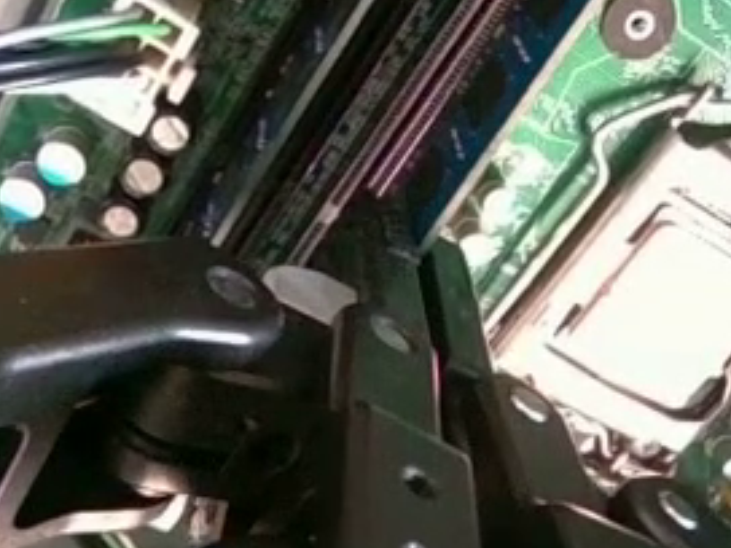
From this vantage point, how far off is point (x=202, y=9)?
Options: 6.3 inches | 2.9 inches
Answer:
6.3 inches
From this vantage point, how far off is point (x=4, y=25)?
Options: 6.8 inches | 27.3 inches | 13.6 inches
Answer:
6.8 inches
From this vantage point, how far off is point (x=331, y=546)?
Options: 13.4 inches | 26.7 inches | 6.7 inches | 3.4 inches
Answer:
3.4 inches
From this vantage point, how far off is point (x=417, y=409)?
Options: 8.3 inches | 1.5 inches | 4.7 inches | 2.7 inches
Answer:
4.7 inches
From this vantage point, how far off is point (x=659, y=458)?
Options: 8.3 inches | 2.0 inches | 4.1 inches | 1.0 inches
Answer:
8.3 inches
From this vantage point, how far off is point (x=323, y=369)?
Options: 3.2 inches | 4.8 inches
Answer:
4.8 inches
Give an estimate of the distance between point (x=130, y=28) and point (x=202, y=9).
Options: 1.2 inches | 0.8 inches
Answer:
0.8 inches
